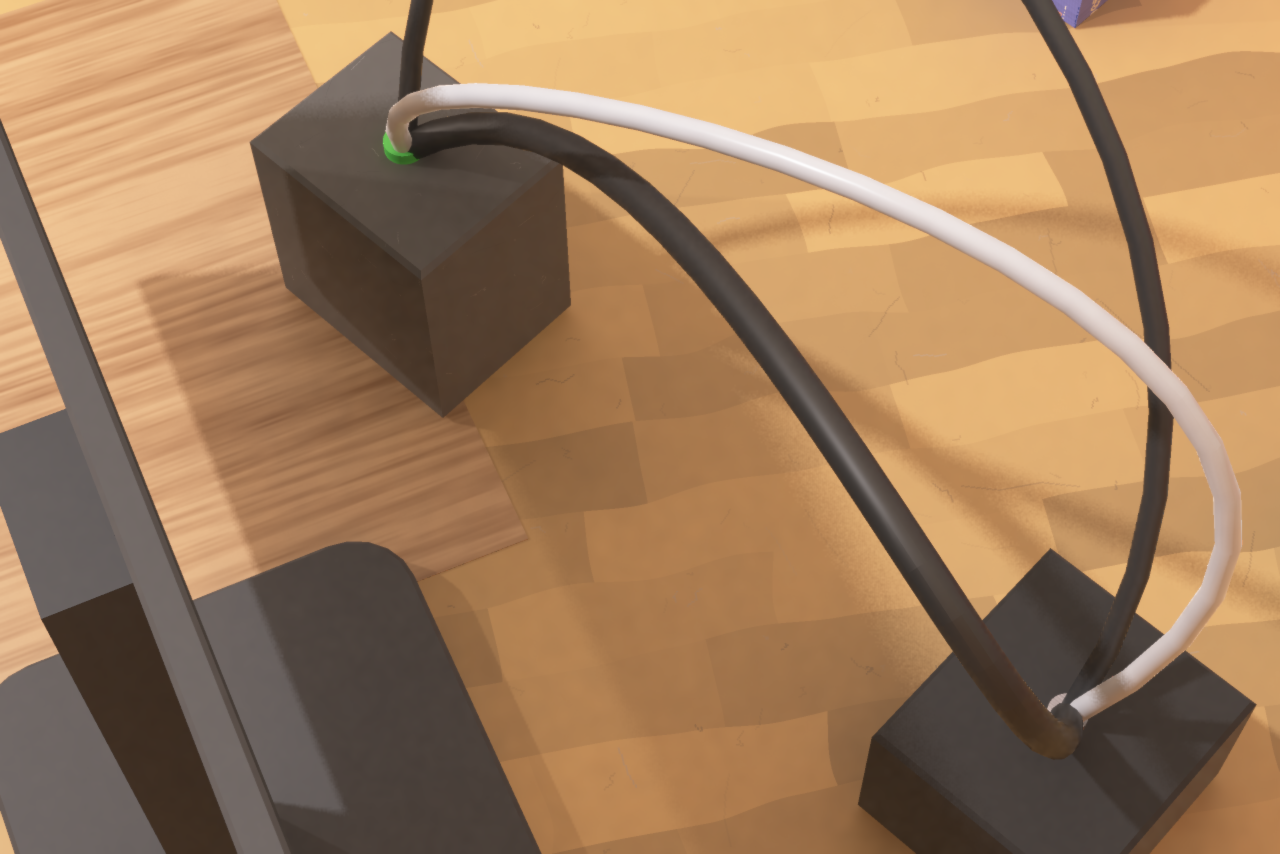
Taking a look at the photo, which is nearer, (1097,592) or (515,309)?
(1097,592)

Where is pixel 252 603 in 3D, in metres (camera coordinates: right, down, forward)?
(-0.146, 0.066, 0.854)

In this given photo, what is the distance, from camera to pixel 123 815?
811 mm

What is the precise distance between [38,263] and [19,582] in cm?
46.1

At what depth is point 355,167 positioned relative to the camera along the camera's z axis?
844mm

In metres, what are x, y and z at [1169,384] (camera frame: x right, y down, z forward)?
(0.147, -0.012, 0.632)

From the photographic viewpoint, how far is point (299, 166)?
845 mm

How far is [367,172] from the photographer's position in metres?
0.843

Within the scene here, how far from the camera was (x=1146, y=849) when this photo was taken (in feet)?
2.587

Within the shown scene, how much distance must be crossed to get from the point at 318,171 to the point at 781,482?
216 mm

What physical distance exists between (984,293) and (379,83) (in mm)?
263

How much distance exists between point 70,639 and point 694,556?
1.146 ft

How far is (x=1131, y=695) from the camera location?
77.2cm

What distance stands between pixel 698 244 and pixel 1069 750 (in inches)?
7.49

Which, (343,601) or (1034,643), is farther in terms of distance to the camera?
(343,601)

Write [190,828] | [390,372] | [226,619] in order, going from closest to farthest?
[190,828] → [226,619] → [390,372]

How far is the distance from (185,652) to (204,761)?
2.1 cm

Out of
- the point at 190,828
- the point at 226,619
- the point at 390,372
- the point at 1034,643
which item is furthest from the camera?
the point at 390,372

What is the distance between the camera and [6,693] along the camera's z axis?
836 mm

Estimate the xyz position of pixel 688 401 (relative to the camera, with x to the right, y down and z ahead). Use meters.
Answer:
(0.019, -0.010, 0.910)

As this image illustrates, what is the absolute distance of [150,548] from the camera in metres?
0.404

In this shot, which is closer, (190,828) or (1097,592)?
(190,828)

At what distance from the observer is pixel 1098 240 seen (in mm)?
949
